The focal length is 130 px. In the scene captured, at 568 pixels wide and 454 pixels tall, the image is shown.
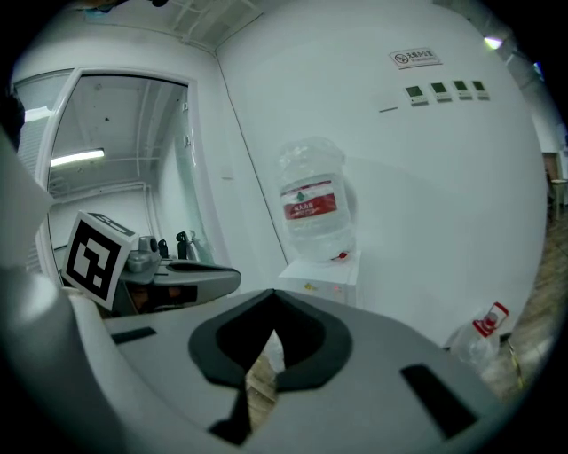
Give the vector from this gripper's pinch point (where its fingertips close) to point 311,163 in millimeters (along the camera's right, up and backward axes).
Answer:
(103, 242, -266)

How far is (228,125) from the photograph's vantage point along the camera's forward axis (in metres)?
0.815

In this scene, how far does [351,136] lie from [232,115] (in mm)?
822

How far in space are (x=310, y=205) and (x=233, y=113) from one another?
0.934m

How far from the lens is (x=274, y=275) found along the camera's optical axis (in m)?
0.888

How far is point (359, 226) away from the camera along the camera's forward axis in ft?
1.747

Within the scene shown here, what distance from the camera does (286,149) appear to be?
0.405m

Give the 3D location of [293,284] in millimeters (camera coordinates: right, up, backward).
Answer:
(50, -211, -469)

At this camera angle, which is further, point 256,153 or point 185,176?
point 185,176

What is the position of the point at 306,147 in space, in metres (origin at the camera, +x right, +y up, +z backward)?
(0.081, 0.239, -0.365)

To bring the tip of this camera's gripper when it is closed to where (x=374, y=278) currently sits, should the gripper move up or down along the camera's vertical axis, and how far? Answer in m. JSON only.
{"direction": "down", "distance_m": 0.193}

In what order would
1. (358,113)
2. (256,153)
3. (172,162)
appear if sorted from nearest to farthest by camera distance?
(358,113), (256,153), (172,162)

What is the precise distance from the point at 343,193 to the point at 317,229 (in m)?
0.148

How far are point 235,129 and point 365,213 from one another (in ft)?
3.127

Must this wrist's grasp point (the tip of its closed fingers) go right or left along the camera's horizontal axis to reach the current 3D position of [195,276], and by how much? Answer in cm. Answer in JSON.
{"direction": "left", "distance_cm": 7.7}

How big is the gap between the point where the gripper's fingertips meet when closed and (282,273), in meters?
0.445

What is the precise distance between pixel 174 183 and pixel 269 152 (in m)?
1.900

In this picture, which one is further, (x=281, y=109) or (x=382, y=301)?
(x=281, y=109)

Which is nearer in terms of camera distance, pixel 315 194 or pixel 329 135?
pixel 315 194

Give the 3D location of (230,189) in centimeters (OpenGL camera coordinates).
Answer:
(-33.4, 25.4, -85.9)

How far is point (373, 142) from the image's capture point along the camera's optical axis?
1.374 feet

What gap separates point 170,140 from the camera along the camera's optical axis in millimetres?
1601

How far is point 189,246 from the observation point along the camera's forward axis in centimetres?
196.8

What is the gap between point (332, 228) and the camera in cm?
40.8

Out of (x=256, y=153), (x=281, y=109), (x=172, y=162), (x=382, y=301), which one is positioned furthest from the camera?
(x=172, y=162)

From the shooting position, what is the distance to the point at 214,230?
776 mm

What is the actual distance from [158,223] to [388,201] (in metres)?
4.738
